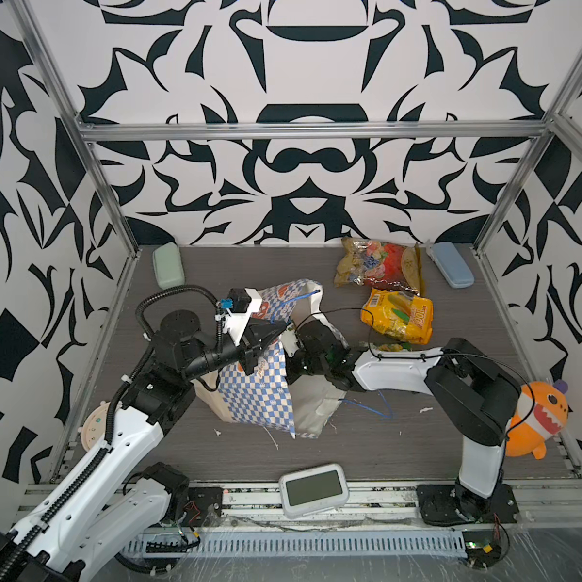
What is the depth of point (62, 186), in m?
0.91
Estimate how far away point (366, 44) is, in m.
0.82
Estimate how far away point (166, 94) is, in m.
0.89
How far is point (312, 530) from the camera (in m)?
0.73
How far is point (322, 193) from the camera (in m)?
1.13
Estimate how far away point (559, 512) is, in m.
0.75
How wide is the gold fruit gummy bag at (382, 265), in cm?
16.8
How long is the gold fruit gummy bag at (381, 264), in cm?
25.2
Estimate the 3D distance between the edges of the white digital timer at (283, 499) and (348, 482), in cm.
13.4
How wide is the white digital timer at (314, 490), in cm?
7.6
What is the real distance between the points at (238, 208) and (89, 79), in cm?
49.6
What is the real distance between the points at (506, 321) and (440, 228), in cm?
35.7
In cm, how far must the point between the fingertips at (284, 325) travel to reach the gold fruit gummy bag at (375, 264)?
53.0
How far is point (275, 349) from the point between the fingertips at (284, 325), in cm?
4.7
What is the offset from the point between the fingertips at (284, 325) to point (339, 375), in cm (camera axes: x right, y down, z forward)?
10.3, 9.8, 2.6
